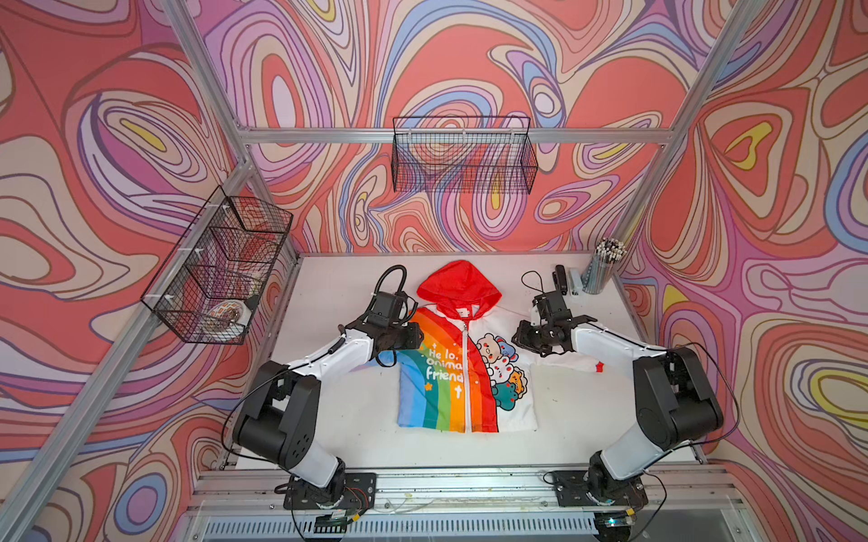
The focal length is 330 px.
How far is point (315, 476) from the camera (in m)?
0.592
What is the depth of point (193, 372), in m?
0.770
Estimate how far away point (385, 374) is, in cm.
92.3
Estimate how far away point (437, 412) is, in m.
0.850
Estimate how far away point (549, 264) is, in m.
1.190
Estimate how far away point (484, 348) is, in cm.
96.7
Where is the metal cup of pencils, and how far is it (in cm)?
(596, 274), 104.6 cm
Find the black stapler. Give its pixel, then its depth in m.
(560, 281), 1.101 m
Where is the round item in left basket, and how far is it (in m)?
(225, 315), 0.748 m
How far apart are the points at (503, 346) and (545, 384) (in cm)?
15.0
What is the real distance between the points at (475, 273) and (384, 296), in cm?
49.2
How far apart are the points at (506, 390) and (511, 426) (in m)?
0.098
